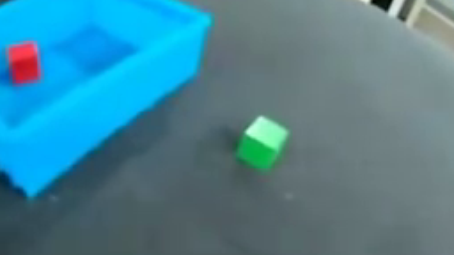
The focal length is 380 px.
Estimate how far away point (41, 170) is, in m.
0.252
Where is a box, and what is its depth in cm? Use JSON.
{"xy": [78, 123], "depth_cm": 26.0}
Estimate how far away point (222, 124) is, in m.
0.349
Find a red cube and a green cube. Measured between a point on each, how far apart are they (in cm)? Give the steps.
Red cube: at (25, 62), depth ≈ 31.4 cm
Green cube: at (263, 142), depth ≈ 30.3 cm
Difference in the image plane ≈ 23.3 cm
Depth difference = 31.4 − 30.3 = 1.1 cm
Total distance = √(difference in the image plane² + depth difference²) = √(23.3² + 1.1²) = 23.3 cm
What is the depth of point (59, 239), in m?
0.242
